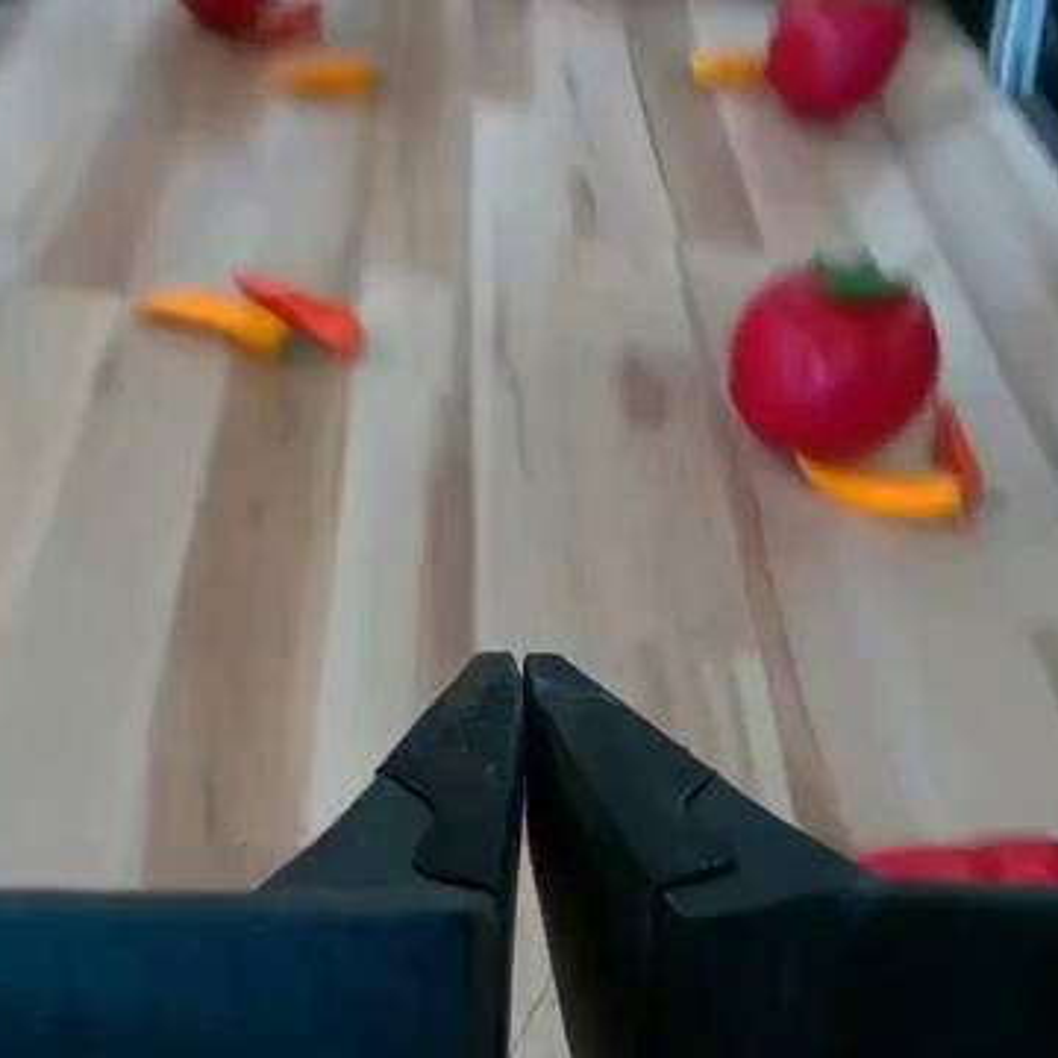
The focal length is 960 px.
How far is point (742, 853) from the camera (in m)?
0.061
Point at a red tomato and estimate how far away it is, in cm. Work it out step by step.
Position in the image: (836, 74)
Edge pixels: (768, 60), (897, 60)
Size in pixels = 897 − 768 = 129 px
Physical size ≈ 6.1 cm
Distance = focal length × physical size / size in pixels = 960 × 6.1 / 129 = 45.4 cm
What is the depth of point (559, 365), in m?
0.356
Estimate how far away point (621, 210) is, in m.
0.426
